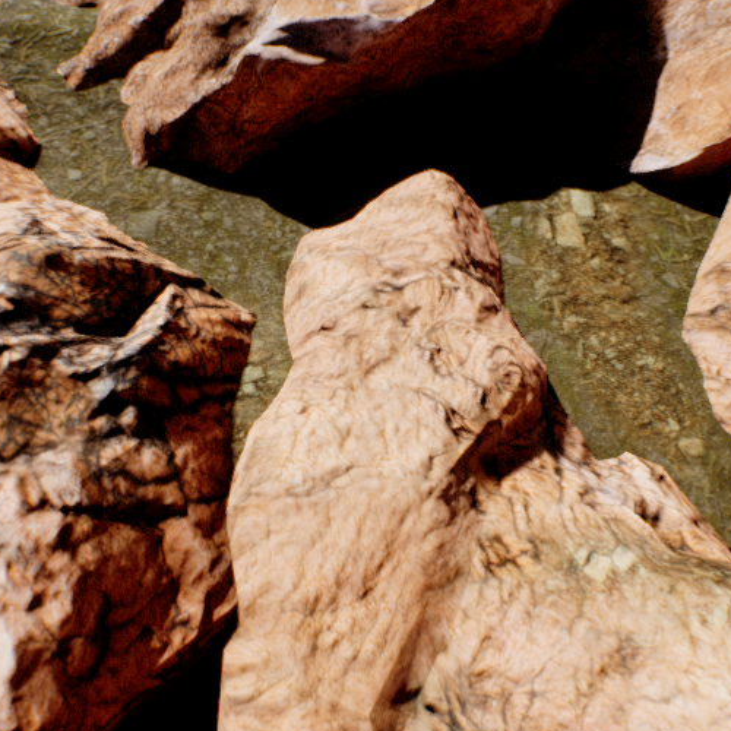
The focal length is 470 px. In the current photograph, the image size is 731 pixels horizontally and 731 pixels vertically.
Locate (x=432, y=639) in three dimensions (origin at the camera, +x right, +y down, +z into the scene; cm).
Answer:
(185, 767, 1395)

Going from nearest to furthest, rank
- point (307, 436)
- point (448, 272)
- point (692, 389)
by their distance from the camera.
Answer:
1. point (307, 436)
2. point (448, 272)
3. point (692, 389)

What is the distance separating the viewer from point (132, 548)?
12518mm

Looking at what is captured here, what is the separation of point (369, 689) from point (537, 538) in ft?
20.4

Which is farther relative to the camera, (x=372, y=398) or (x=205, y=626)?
(x=372, y=398)

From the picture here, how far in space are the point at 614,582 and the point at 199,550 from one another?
447 inches

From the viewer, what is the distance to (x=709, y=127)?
80.6 feet

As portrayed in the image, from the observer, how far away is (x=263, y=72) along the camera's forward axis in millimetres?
19392

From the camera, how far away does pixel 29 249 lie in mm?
13640

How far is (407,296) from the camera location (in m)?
17.6

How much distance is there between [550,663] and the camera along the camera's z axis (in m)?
12.9

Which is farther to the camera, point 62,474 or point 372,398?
point 372,398

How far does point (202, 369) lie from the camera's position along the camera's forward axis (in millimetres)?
15675

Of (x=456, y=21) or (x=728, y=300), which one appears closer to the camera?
(x=728, y=300)

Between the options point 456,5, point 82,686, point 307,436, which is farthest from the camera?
point 456,5

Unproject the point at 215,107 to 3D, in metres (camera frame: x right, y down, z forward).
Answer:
(-7.16, -12.33, 21.16)

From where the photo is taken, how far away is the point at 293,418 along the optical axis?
51.5ft

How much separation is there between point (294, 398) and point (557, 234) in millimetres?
16615

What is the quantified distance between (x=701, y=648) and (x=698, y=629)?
1.44ft

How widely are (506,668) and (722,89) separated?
30141 millimetres

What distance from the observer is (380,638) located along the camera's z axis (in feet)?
43.7

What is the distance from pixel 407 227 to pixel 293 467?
453 inches

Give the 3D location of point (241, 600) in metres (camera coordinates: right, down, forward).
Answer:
(-3.53, 6.59, 13.76)
